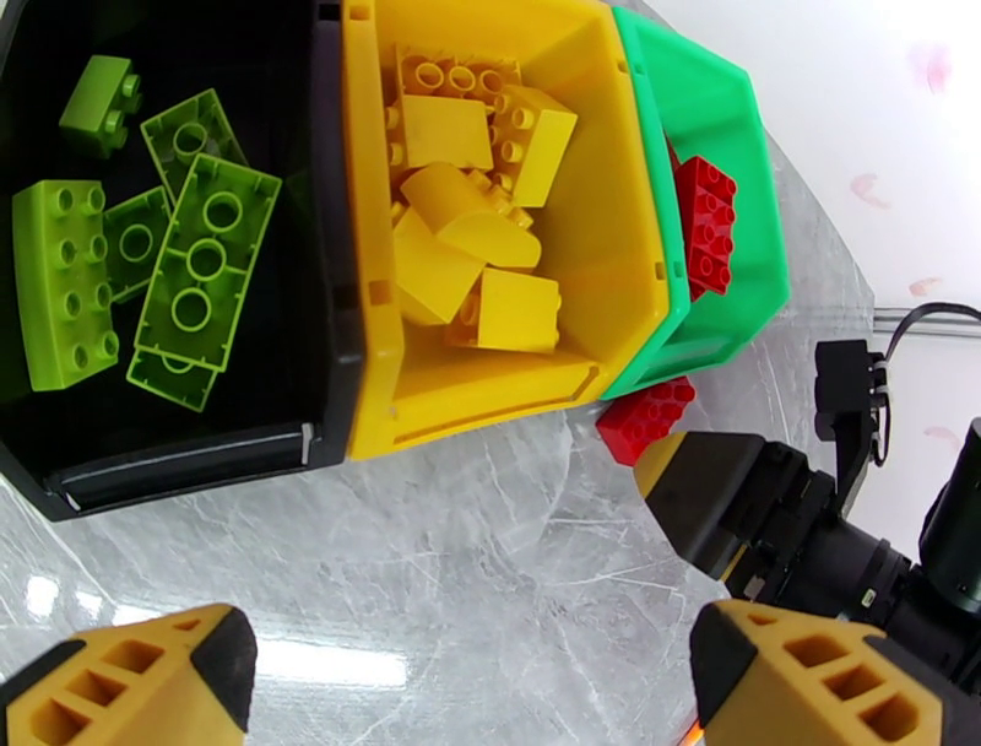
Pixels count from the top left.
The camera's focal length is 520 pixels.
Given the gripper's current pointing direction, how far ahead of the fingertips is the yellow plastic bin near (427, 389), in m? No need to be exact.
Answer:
0.10
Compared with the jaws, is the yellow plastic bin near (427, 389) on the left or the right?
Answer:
left
